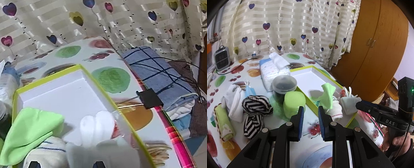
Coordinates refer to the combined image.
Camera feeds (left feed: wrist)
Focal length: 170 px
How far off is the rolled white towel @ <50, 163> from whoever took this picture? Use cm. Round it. That's 16 centimetres.
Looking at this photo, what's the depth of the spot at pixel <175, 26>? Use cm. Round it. It's 81 centimetres away.
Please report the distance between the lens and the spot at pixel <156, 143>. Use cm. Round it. Looks like 21 centimetres.
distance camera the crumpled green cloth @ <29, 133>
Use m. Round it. 0.17 metres from the camera.
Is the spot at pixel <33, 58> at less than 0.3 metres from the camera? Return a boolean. false
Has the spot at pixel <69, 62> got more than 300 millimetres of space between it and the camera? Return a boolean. true
